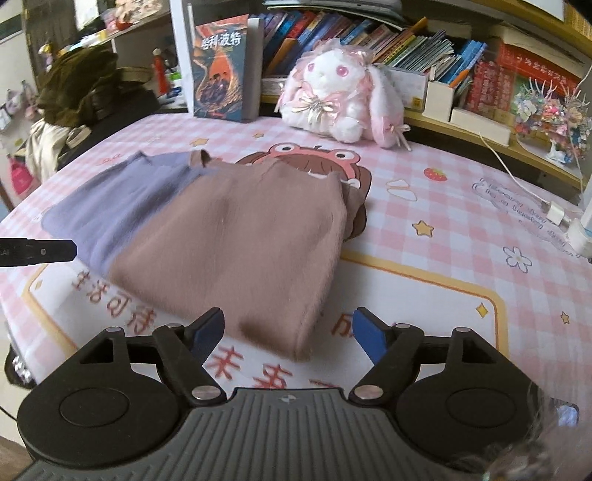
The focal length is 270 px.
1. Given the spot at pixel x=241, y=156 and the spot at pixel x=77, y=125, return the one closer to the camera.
The spot at pixel x=241, y=156 is the nearer one.
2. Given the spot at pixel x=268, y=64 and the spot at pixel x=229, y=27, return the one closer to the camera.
The spot at pixel x=229, y=27 is the nearer one.
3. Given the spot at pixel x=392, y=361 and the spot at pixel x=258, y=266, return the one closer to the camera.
The spot at pixel x=392, y=361 is the nearer one.
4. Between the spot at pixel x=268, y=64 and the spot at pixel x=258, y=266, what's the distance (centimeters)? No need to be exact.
Straight line: 53 centimetres.
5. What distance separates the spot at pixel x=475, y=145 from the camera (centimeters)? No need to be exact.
The camera is 41 centimetres from the spot at pixel x=475, y=145.
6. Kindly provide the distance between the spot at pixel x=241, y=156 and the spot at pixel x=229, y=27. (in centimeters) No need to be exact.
Around 30 centimetres.
